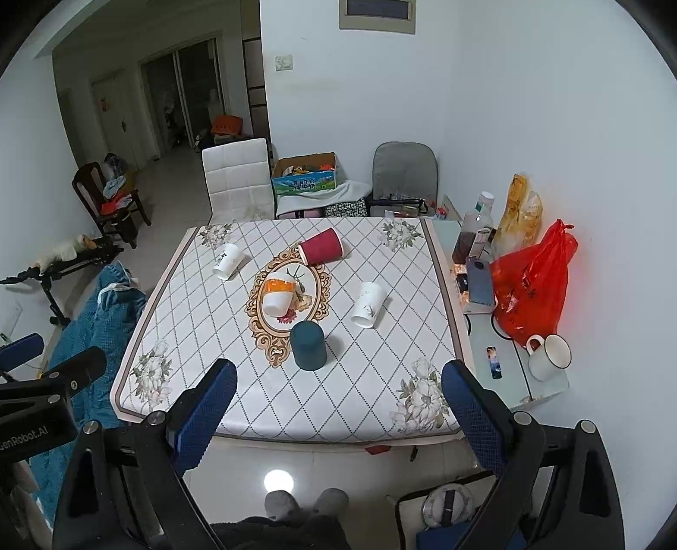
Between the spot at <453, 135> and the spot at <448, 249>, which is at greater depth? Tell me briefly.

The spot at <453, 135>, by depth.

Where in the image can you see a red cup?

<321, 249>

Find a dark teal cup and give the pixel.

<309, 345>

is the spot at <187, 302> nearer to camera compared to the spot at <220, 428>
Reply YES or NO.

NO.

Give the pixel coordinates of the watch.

No watch in view, so I can't say.

